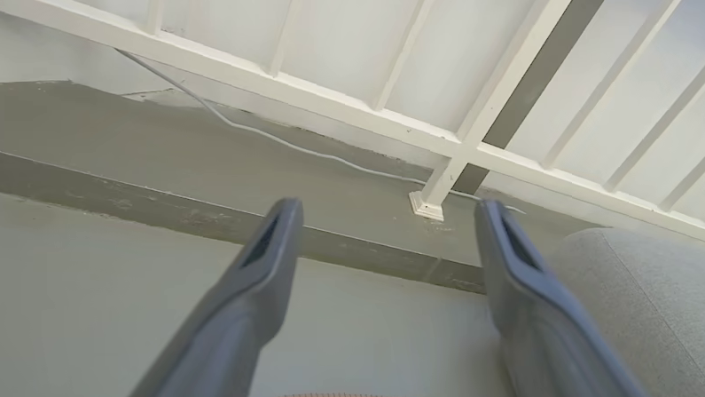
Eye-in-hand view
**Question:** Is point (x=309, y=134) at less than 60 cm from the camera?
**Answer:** No.

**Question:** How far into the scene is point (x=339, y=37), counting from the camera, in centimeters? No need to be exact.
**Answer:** Looks like 94 cm.

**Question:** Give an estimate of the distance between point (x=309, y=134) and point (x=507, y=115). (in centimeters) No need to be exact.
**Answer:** It comes to 48 cm.

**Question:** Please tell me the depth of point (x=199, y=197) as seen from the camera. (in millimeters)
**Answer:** I'd say 711 mm.

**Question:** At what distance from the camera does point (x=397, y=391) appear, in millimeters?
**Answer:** Around 662 mm.

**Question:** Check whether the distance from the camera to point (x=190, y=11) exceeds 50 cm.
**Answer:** Yes.

